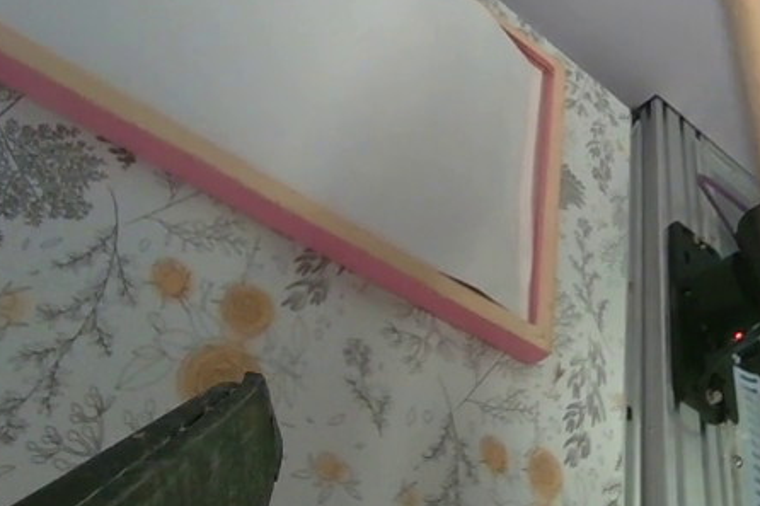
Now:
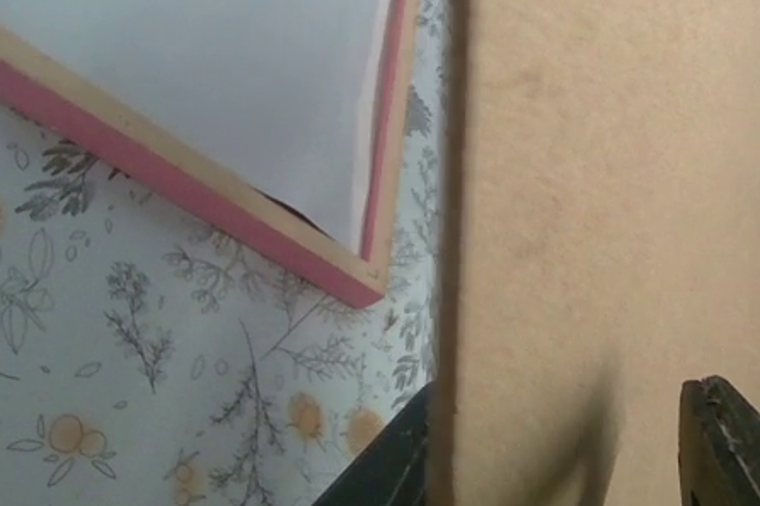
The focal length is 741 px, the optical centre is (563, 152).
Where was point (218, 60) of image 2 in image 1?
[407, 169]
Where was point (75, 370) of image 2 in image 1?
[328, 420]
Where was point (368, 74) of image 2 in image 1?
[526, 160]
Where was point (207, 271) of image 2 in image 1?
[411, 341]
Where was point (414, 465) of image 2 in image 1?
on the gripper
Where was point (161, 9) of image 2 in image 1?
[363, 136]
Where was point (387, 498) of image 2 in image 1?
on the gripper
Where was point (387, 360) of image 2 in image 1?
[557, 407]
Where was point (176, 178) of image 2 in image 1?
[384, 270]
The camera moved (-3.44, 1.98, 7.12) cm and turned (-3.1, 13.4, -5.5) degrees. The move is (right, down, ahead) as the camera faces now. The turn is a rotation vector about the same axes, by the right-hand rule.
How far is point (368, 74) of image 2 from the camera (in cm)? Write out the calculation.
Match in image 1: (526, 160)
Lens distortion: small
With the camera's turn undone = (526, 160) rotated by (3.1, -13.4, 5.5) degrees = (348, 107)
Disparity in y = 107 - 74 = 33 px
Pixels from centre = 107 - 152 = -45 px
Depth = (focal length × move down - pixels from centre × move ahead) / disparity = (741 × 1.98 - (-45) × 7.12) / 33 = (1467.18 - (-320.4)) / 33 = 1787.58 / 33 = 54.2 cm
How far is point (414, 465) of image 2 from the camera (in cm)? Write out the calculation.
Match in image 1: it moves with the camera, so can't triangulate
Depth by eye ≈ 6.9 cm
